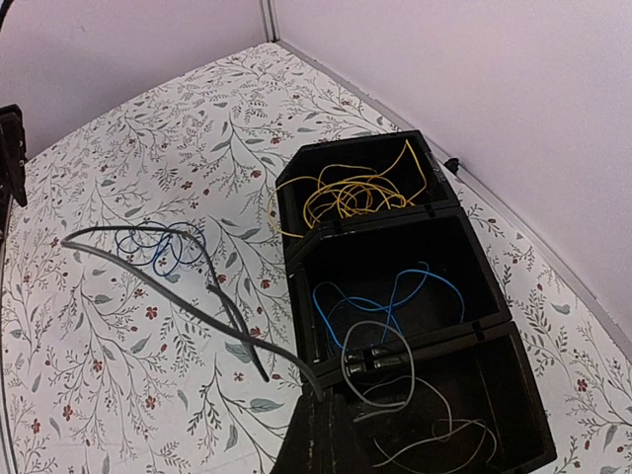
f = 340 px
Q: How far away from the viewer does the surface at column 149, row 170 sit? (in cm) Tell me briefly.
A: The surface at column 149, row 170 is at a depth of 49.5cm.
Q: Report the depth value at the surface at column 132, row 386. (in cm) Tell me briefly.
A: In camera coordinates, the surface at column 132, row 386 has a depth of 30.0cm.
Q: What's the distance from my viewpoint to the surface at column 323, row 287? (in cm) Tell me briefly.
A: From the viewpoint of this photo, the surface at column 323, row 287 is 34.9cm away.
